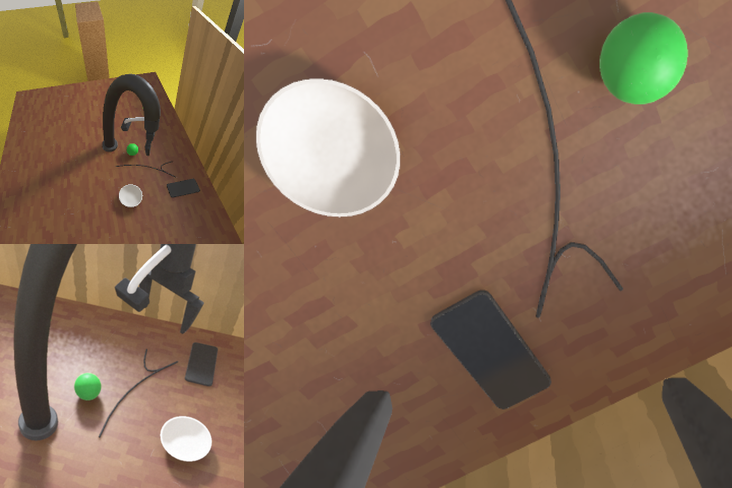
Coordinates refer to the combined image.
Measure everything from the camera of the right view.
Q1. Looking at this wrist-camera photo, should the end effector go up or down to be pointed right at the ball?
A1. up

Q2. Forward gap along the tool axis between gripper tips and the bowl? Report lengths in mm.
A2. 239 mm

Q3. Please state the horizontal and vertical adjustment that aligns the gripper's axis with the bowl. Report lengths in mm.
A3. 169 mm to the left, 49 mm up

Q4. Before grasping the phone, should you move the gripper right? True or false?
A4. false

Q5. I'm aiming for the ball: left or right from here?
A5. right

Q6. From the fingertips, how far forward (along the gripper axis) is the phone? Report lengths in mm.
A6. 243 mm

Q7. Advance the TCP 300 mm along its approach direction: would it remain short of the ball? True or false?
A7. false

